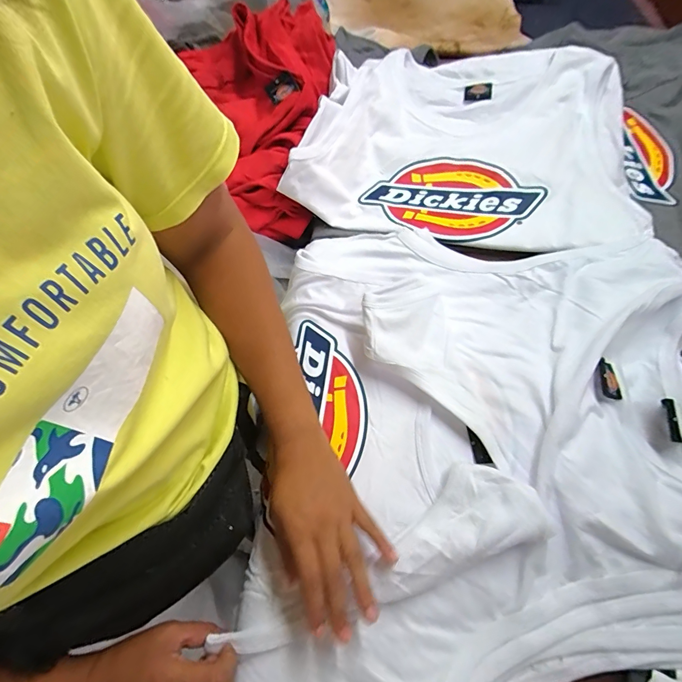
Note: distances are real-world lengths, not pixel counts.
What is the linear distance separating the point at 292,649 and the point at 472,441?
0.807 ft

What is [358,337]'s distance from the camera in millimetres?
460

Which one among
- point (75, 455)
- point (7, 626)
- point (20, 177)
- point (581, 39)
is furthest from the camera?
point (581, 39)

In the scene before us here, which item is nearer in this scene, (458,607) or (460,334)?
(458,607)

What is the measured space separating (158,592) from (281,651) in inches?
4.63

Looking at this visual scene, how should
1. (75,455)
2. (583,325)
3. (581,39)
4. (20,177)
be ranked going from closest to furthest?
(20,177), (75,455), (583,325), (581,39)

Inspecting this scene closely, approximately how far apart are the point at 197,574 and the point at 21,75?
38.2 centimetres

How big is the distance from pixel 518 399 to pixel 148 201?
0.380 m

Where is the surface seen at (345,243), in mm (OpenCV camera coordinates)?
(6, -134, 529)

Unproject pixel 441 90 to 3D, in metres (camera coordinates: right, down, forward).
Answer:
(0.171, -0.426, 0.657)

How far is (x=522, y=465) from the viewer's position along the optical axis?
0.380m

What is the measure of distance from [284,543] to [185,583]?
11.9 centimetres

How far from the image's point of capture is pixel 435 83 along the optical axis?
2.141 feet

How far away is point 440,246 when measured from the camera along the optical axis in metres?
0.511

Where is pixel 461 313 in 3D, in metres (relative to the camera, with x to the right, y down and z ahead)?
(0.148, -0.034, 0.474)

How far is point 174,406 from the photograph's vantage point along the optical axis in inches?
10.40

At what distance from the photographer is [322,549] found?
309mm

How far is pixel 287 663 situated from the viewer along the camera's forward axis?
1.082 ft

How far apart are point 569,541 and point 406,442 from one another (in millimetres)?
164

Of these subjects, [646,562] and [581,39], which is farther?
[581,39]

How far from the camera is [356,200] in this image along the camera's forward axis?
0.557m

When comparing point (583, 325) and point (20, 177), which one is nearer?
point (20, 177)

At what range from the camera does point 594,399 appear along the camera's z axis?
0.394 m
